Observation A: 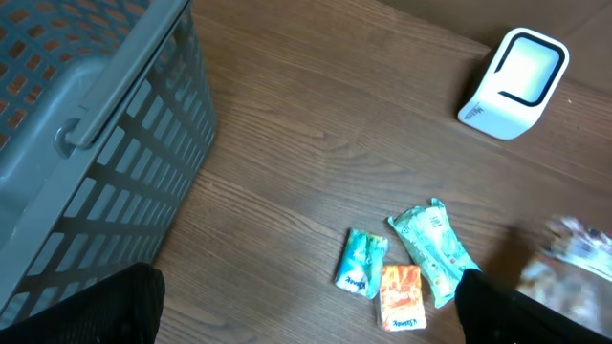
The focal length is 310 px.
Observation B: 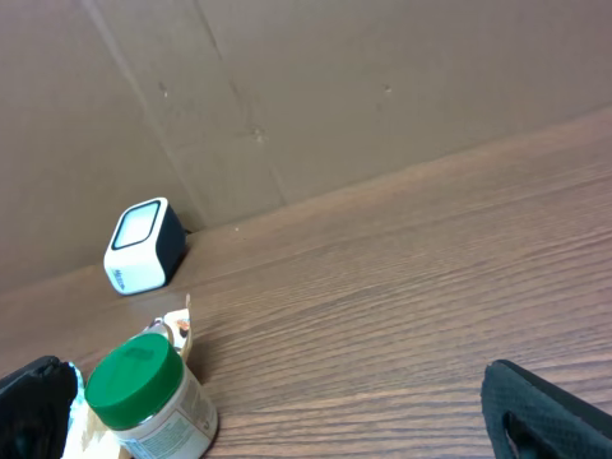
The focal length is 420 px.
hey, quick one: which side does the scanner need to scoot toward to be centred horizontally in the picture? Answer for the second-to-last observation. left
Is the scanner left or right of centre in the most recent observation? left
